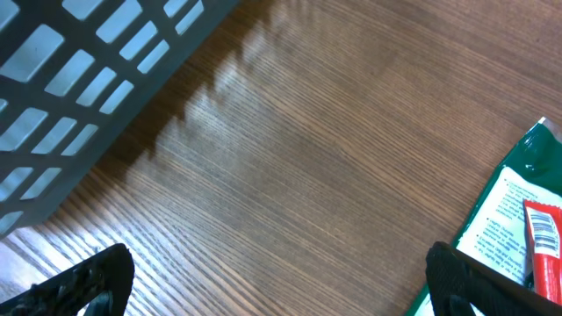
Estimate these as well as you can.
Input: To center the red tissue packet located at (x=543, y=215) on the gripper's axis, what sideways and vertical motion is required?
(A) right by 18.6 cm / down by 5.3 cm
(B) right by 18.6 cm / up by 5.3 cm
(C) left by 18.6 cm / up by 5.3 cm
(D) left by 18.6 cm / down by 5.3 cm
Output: (A)
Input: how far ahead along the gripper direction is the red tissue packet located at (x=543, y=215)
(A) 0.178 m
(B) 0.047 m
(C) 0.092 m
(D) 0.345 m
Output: (C)
